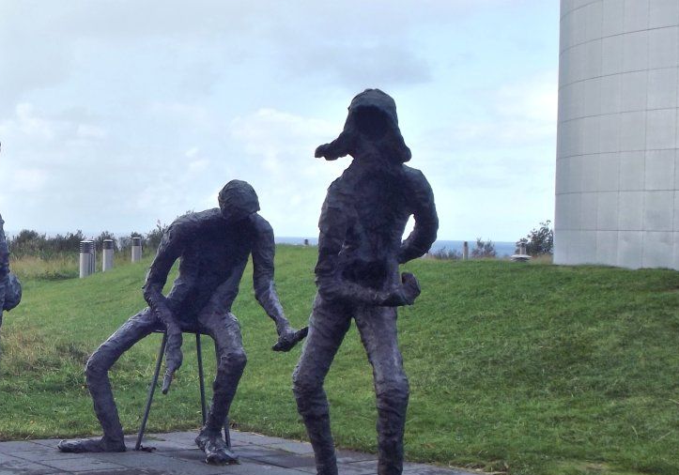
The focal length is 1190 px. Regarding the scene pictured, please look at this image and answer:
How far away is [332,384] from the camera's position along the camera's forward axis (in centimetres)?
1432

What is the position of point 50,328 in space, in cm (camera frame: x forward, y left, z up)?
(2067, 511, -160)

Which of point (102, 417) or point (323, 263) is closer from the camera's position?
point (323, 263)

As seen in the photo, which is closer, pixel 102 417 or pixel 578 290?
pixel 102 417

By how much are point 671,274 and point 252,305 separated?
7863mm

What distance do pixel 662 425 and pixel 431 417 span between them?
2.17 meters

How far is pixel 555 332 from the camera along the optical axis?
48.5 feet

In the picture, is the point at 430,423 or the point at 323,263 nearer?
the point at 323,263

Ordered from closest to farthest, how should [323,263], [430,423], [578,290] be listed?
[323,263]
[430,423]
[578,290]

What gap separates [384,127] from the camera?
674 centimetres

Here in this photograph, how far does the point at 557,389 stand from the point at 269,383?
12.4 ft

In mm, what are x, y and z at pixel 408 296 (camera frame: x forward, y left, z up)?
(6485, -372, -320)

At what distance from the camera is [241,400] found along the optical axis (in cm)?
1321

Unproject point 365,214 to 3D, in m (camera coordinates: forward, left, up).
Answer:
(6.74, -0.15, 0.13)

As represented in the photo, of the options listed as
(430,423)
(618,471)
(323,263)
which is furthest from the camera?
(430,423)

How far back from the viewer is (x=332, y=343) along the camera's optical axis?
6884 mm

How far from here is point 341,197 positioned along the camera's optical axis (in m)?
6.73

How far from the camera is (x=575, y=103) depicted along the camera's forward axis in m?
26.5

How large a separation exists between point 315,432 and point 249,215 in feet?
8.33

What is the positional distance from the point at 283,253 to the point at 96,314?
4.95 metres

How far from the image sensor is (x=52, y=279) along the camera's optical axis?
1278 inches

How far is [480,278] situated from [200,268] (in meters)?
10.00

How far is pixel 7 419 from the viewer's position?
11.1 meters
